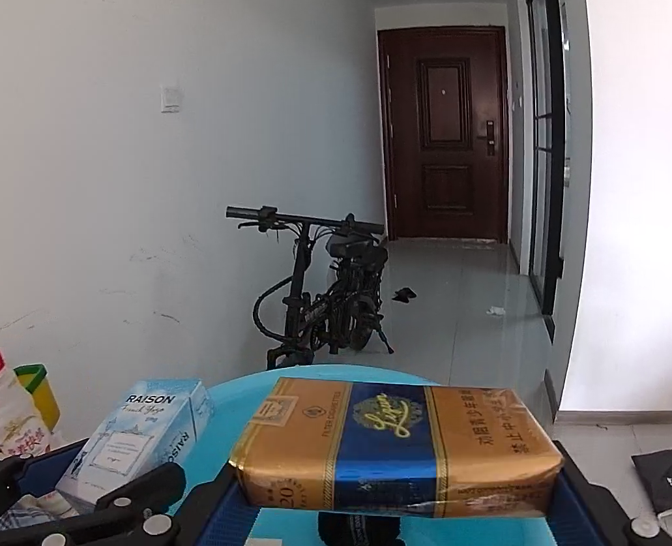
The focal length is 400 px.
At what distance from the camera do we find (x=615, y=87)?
2.873ft

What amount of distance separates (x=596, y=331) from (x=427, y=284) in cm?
162.8

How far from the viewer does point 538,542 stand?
14.3 centimetres

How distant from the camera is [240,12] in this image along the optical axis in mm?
1318

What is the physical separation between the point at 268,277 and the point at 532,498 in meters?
1.643

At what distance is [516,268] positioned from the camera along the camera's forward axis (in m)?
2.898

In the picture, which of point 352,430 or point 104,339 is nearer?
point 352,430

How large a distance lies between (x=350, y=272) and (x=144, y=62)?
3.666 ft

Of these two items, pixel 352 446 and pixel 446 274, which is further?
pixel 446 274

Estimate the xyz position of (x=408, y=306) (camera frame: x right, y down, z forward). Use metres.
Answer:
(0.441, 0.205, 2.416)

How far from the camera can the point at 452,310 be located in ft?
7.548

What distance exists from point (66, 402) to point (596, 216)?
1.524 meters

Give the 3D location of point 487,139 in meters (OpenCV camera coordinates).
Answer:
(1.297, -1.237, 3.264)

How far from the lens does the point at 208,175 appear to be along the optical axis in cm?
129.0

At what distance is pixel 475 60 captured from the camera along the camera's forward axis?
3.057m

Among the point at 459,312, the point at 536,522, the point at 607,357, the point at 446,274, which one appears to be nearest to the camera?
the point at 536,522

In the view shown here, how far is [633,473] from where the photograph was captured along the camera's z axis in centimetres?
91.4

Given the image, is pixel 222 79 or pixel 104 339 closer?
pixel 104 339

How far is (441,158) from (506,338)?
82.07 inches

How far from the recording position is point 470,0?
281.4cm

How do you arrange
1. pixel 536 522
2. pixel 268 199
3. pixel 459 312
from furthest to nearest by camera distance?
pixel 459 312
pixel 268 199
pixel 536 522

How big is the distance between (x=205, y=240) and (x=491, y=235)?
9.645 ft

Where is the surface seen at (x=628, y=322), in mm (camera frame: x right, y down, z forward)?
(967, 133, 1072)
